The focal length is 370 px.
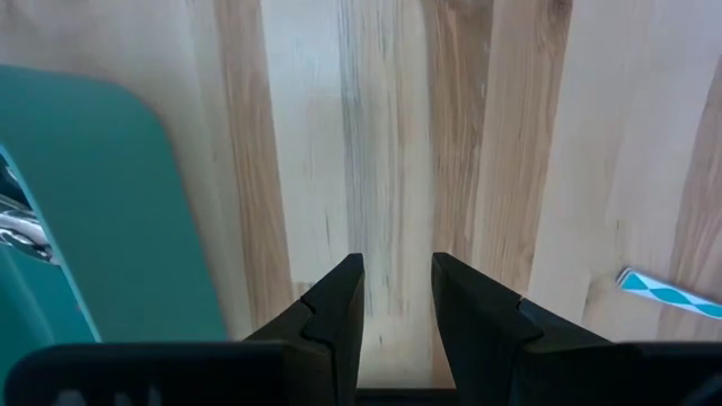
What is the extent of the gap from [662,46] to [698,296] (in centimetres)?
17.8

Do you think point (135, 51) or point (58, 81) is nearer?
point (58, 81)

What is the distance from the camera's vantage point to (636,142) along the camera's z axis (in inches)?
8.90

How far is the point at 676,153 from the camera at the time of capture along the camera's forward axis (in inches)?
8.97

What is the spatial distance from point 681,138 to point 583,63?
8.1 centimetres

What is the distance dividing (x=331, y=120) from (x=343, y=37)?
0.157 ft

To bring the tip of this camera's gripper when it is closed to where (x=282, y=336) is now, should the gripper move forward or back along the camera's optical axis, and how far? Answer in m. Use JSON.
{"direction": "back", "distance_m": 0.049}

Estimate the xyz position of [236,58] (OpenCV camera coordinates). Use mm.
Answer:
(-77, -89, 217)

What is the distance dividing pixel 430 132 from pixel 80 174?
17.9 cm

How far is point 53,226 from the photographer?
12.7cm

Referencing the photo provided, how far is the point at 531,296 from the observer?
0.879ft

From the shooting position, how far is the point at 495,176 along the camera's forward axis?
0.237 m

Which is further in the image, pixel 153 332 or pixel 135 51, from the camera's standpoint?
pixel 135 51

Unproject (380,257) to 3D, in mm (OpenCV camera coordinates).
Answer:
(12, 36, 261)

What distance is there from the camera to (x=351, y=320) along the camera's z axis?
7.4cm

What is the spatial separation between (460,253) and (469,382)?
0.184 meters

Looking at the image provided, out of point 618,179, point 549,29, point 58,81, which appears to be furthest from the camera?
point 618,179

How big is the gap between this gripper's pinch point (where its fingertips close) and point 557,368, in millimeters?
63

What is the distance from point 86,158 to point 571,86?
0.254 metres

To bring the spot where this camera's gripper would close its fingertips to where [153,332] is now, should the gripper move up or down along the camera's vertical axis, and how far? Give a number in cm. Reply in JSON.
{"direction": "down", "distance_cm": 4.3}

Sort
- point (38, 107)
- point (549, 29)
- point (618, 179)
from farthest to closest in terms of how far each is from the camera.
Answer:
point (618, 179) → point (549, 29) → point (38, 107)

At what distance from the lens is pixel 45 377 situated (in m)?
0.036

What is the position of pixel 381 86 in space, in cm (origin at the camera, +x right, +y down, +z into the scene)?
(1.0, -7.3, 22.0)

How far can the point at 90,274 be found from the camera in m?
0.141

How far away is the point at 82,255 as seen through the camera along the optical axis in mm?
138

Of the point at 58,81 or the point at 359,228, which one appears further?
the point at 359,228

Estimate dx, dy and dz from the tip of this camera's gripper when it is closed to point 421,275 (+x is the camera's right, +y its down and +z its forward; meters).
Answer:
(0.031, 0.030, 0.156)
